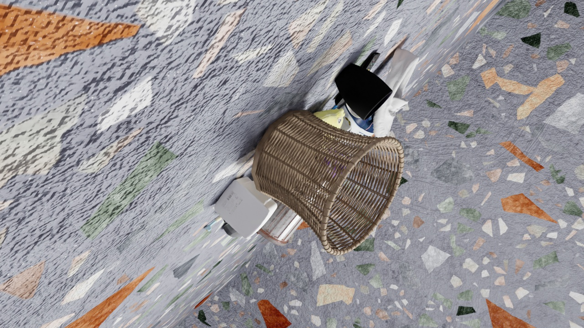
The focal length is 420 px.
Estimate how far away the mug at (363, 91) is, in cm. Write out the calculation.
Edge pixels: (342, 69), (380, 107)
Physical span across the view ≈ 11.1 cm
Apparent span = √((380 − 342)² + (107 − 69)²) = 54 px
Depth = focal length × physical span ÷ apparent span = 420 × 11.1 ÷ 54 = 86.3 cm
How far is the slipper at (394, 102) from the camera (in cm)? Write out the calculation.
Edge pixels: (408, 51), (382, 136)
Physical span across the view ≈ 24.3 cm
Apparent span = √((408 − 382)² + (136 − 51)²) = 89 px
Depth = focal length × physical span ÷ apparent span = 420 × 24.3 ÷ 89 = 114.7 cm
